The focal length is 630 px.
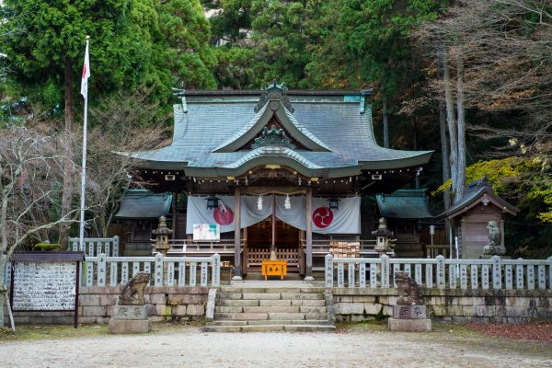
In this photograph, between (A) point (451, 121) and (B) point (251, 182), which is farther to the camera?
(A) point (451, 121)

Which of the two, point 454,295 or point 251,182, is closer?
point 454,295

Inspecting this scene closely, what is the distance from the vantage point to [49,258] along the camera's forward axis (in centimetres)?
1223

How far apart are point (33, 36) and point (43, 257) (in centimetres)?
922

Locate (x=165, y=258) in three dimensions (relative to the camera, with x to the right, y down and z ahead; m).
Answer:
(-2.39, 1.60, 13.64)

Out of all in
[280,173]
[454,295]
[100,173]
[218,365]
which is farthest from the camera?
[100,173]

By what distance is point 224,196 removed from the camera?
17.8m

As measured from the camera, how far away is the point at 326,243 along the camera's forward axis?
17547 millimetres

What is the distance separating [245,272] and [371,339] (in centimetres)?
628

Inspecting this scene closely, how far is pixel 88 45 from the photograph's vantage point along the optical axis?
718 inches

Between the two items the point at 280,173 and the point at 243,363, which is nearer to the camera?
the point at 243,363

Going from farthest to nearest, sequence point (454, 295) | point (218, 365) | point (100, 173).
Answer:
1. point (100, 173)
2. point (454, 295)
3. point (218, 365)

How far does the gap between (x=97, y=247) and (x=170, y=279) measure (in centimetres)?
562

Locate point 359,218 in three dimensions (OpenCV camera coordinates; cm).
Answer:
(235, 97, 1783)

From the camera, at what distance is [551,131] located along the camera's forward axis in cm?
1967

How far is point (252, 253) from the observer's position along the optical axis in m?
17.6

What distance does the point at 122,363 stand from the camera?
341 inches

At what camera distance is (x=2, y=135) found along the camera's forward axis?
15.5m

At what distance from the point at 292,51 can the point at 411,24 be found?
38.4ft

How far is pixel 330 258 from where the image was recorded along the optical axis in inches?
542

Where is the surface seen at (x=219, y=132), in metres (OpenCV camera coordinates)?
(-1.79, -1.64, 19.94)

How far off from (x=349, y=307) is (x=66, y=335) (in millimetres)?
5774

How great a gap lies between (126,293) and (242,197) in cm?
589
